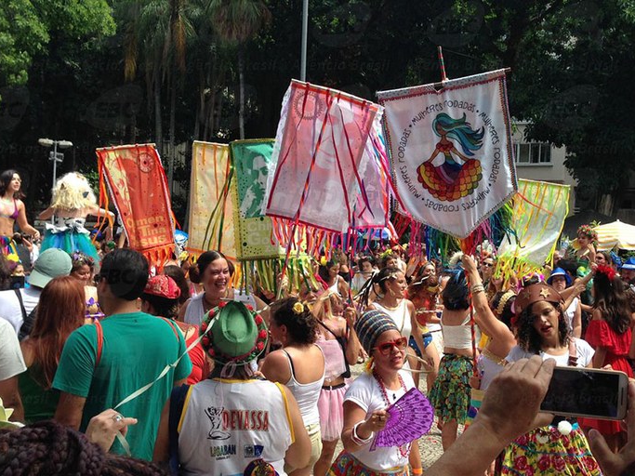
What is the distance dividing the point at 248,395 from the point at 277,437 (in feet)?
0.67

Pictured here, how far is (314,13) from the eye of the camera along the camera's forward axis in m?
33.3

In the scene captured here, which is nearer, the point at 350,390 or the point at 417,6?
the point at 350,390

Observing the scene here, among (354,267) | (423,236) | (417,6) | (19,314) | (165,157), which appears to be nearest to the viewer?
(19,314)

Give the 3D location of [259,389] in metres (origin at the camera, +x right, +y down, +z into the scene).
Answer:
(-0.23, 0.61, 3.51)

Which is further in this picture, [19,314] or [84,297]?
[19,314]

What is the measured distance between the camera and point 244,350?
11.5ft

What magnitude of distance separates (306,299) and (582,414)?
12.6ft

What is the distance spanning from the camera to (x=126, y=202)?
7.63 m

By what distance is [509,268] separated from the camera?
34.3ft

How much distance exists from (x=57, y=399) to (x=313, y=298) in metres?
2.60

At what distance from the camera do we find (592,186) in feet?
100

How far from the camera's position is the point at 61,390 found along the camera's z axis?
3620mm

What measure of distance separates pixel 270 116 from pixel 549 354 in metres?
35.1

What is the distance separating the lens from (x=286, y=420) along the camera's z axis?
352 centimetres

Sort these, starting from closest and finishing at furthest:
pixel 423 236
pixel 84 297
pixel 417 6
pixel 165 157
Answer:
pixel 84 297 < pixel 423 236 < pixel 417 6 < pixel 165 157

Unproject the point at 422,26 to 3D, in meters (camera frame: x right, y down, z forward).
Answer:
(3.95, -7.94, 32.69)

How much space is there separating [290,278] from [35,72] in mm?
32376

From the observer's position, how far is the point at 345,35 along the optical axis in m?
33.6

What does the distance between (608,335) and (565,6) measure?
26.0 metres

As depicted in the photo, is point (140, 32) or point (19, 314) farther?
point (140, 32)

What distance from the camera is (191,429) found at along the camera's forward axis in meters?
3.43

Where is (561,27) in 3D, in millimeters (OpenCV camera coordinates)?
(8715, -7534, 31103)
